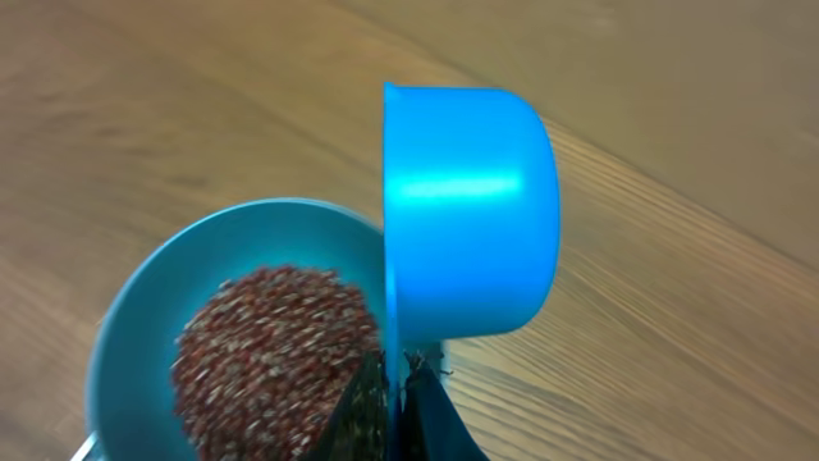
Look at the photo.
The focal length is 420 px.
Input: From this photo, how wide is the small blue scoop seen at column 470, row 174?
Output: 2 inches
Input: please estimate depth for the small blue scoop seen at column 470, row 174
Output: 4 inches
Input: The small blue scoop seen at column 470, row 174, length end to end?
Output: 3 inches
